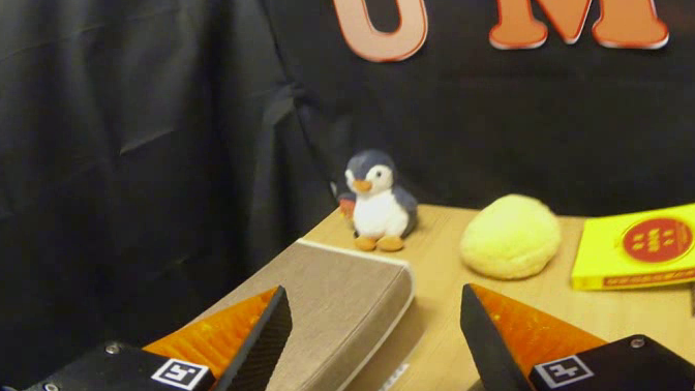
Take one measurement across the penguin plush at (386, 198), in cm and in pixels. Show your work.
Actual size ≈ 12.7 cm
Edge pixels: (351, 210), (407, 191)
Apparent size = sqrt((407 - 351)^2 + (210 - 191)^2) = 59 px
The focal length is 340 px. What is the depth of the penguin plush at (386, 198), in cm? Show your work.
Distance = focal length * actual size / apparent size = 340 * 12.7 / 59 = 73.2 cm
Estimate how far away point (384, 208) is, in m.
0.679
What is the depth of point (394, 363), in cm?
38.7
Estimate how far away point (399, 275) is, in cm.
38.1
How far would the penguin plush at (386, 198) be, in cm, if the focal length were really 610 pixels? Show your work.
Distance = focal length * actual size / apparent size = 610 * 12.7 / 59 = 131.3 cm
